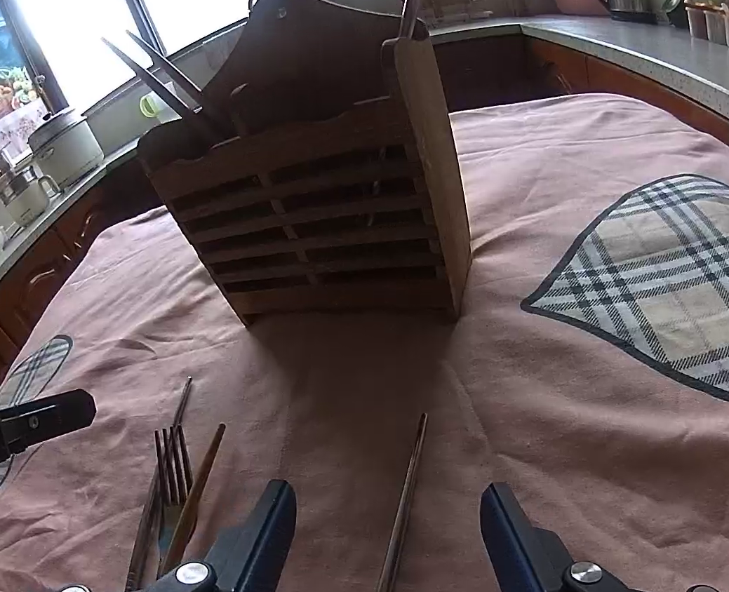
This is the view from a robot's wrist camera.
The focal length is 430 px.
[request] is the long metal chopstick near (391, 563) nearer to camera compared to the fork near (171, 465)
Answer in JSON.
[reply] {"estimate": true}
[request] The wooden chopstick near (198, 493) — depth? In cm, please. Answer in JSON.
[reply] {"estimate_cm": 17.2}
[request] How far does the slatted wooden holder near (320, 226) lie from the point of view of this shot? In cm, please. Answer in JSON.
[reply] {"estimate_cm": 20.8}
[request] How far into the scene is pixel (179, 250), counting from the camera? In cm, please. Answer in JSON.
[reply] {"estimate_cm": 41.5}
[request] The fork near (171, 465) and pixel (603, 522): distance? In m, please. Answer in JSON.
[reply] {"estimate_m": 0.197}
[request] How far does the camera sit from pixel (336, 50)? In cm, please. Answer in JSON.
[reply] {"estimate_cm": 20.0}
